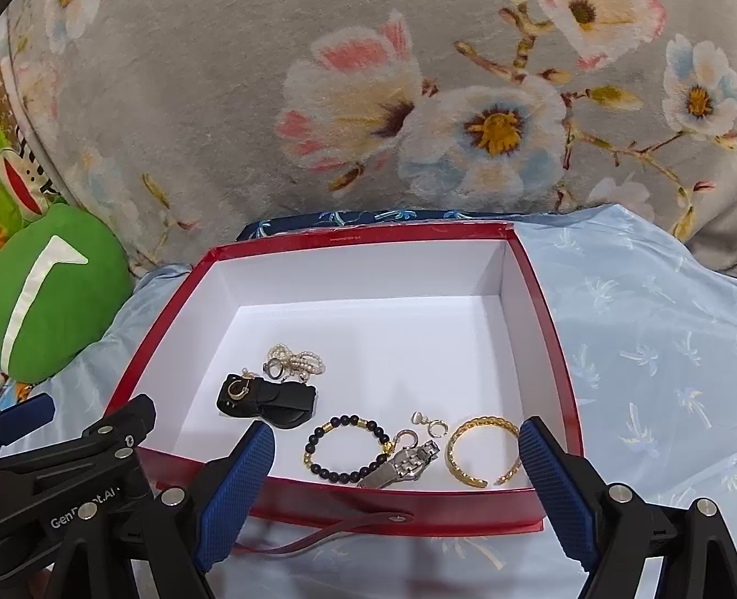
Input: For this image, is the camera closer to the silver watch at (402, 463) or not, when compared with the pearl bow at (294, 361)? Return a boolean.
Output: True
Input: I'd like the distance from the camera to the red box at (554, 361). [inches] Digits only.
Output: 7.4
Input: depth check: the grey floral blanket at (396, 90) vs point (277, 293), which is farther
Output: point (277, 293)
Input: Report the depth value at point (516, 468). [inches] Digits only.
Output: 8.3
Input: From where this photo was taken, how far away is point (320, 203)? [inches] Digits only.
Output: 18.1
Input: With point (638, 491) as zero, what's the depth of point (364, 180)? [inches] Digits only.
Output: 10.3
